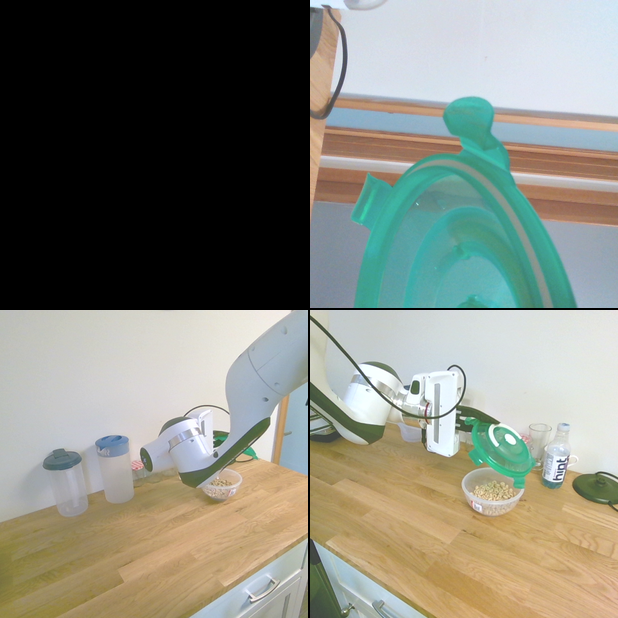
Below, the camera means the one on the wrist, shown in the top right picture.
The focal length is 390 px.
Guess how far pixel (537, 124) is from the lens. 98.4 centimetres from the camera.
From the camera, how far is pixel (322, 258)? I'd say 161.1 centimetres.
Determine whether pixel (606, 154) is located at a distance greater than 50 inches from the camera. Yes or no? yes
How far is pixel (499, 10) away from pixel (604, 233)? Straight line: 134.1 centimetres.
